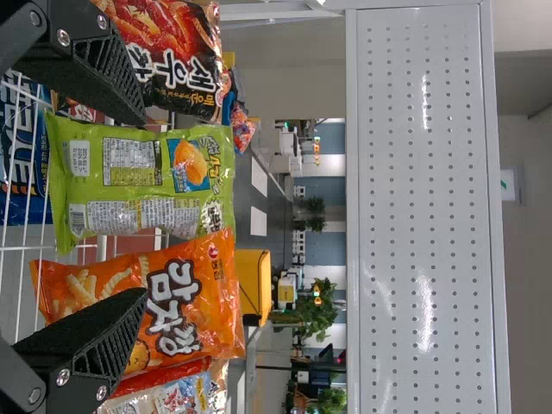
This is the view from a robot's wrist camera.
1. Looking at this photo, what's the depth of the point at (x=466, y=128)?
0.419 m
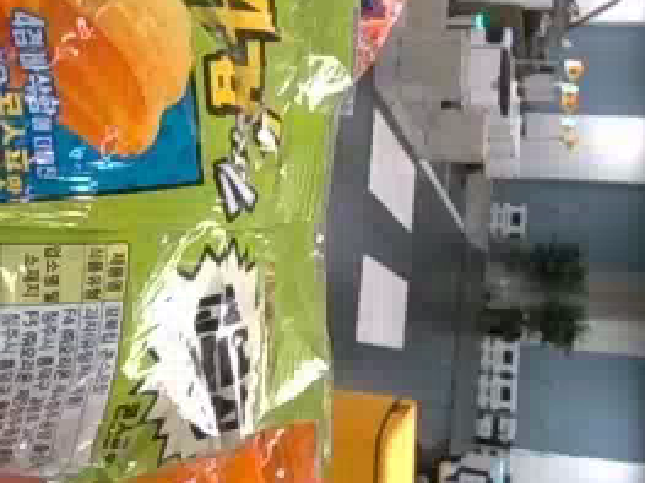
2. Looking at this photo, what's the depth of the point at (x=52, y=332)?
0.177 m
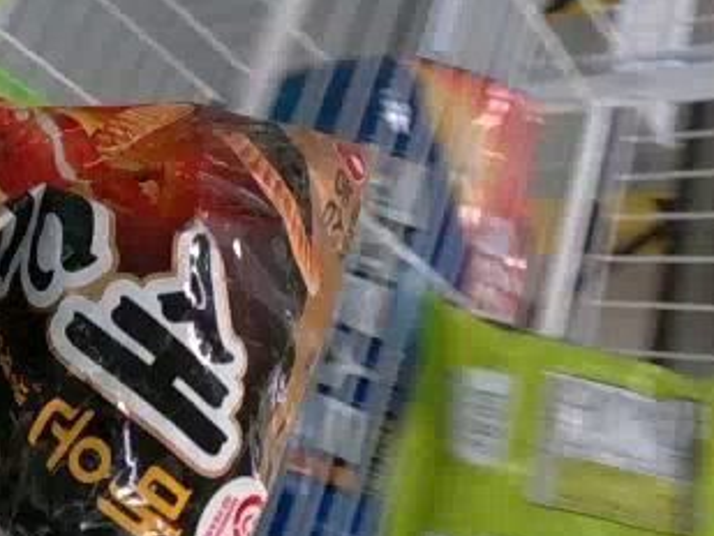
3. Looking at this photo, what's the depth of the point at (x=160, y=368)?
0.161 m
